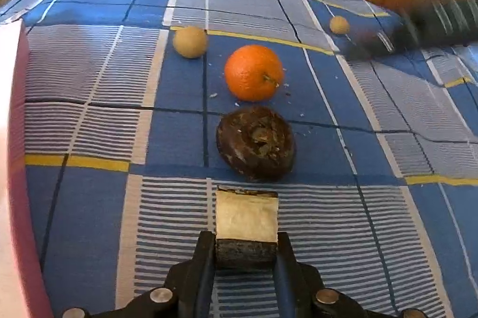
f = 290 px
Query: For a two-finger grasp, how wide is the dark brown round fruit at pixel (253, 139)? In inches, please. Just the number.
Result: 1.6
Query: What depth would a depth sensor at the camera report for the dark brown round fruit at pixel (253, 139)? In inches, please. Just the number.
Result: 5.8
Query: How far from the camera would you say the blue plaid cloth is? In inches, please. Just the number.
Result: 7.2
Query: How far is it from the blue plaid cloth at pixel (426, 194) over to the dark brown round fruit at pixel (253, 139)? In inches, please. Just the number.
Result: 5.5
